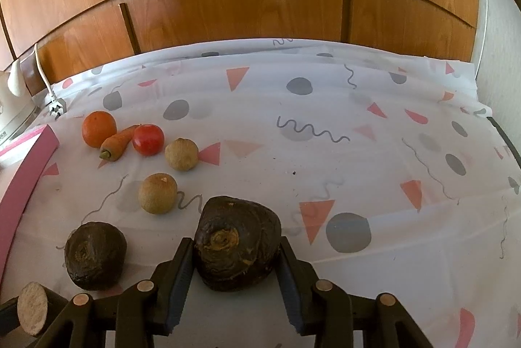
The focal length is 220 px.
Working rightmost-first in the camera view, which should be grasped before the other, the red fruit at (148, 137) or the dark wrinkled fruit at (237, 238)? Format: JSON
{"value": "the dark wrinkled fruit"}
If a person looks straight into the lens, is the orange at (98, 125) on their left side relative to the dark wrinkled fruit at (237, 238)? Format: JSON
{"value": "no"}
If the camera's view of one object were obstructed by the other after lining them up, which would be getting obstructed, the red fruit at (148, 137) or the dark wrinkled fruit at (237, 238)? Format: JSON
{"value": "the red fruit"}
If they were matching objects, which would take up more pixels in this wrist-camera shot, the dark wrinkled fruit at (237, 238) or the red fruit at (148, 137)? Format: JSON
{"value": "the dark wrinkled fruit"}
